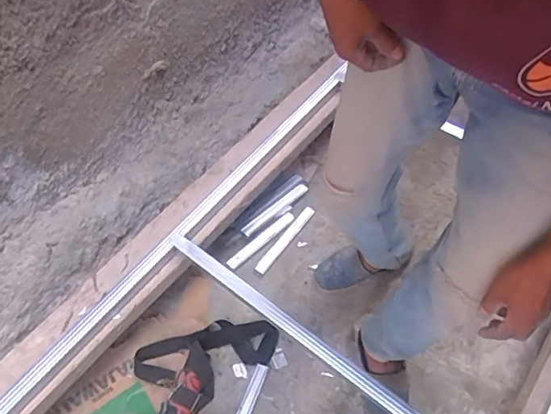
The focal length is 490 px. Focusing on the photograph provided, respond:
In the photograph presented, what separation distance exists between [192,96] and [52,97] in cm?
36.9

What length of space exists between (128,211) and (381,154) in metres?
0.603

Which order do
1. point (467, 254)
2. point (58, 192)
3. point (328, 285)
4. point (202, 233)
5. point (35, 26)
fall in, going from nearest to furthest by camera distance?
point (467, 254) → point (35, 26) → point (58, 192) → point (202, 233) → point (328, 285)

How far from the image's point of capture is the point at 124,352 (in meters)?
1.099

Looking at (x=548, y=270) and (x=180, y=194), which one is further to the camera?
(x=180, y=194)

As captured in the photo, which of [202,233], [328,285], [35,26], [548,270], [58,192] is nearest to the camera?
[548,270]

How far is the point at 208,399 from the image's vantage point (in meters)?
1.060

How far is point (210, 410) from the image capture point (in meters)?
1.050

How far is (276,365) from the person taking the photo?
43.88 inches

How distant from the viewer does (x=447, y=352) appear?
116.4cm

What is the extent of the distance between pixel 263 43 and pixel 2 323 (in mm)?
907

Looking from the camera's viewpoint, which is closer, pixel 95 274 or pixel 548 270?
pixel 548 270

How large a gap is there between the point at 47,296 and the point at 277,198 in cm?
61.9

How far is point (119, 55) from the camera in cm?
93.2

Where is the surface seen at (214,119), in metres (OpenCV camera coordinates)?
(-0.153, -0.218, 1.216)

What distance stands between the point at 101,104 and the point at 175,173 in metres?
0.256

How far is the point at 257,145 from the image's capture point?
3.907ft

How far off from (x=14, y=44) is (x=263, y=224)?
2.377 ft

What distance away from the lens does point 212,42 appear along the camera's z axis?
3.772 ft

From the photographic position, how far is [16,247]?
92.6 cm

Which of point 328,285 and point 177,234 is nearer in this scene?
point 177,234

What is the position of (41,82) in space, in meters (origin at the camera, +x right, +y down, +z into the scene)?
(-0.395, -0.210, 0.824)

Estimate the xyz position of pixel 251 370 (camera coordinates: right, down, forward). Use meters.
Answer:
(-0.053, 0.366, 1.100)
